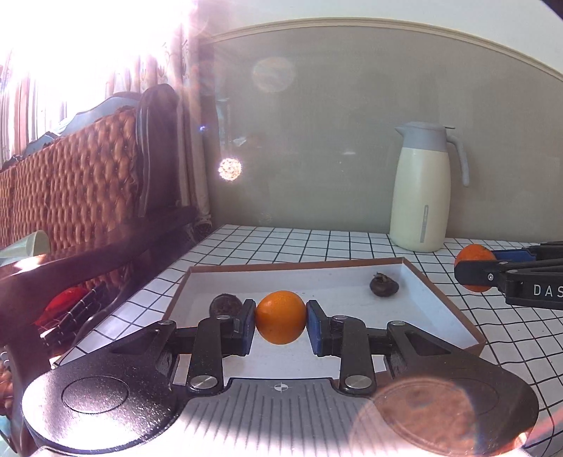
**Find a dark round fruit and give the pixel.**
(383, 285)

**How do the white tray @ (454, 312) and the spot at (262, 158) compare, which is closer to the camera?**
white tray @ (454, 312)

**Determine the distance from the spot at (301, 150) to the spot at (292, 92). Give it in meters.**
0.156

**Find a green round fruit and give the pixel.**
not found

